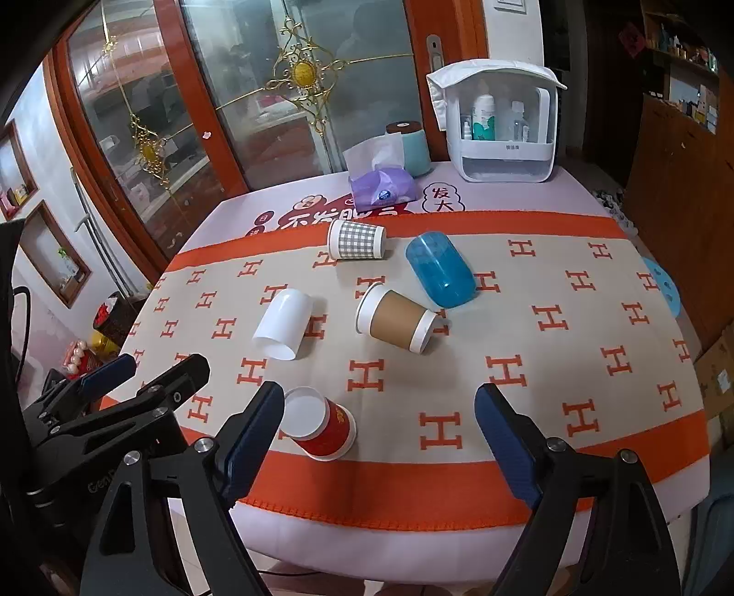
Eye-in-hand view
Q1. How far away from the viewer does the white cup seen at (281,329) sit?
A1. Approximately 35.8 cm.

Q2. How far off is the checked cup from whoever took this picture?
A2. Approximately 45.0 cm.

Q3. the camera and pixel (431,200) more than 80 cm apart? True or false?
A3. False.

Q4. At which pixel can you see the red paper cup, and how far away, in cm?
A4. (319,423), 24.8 cm

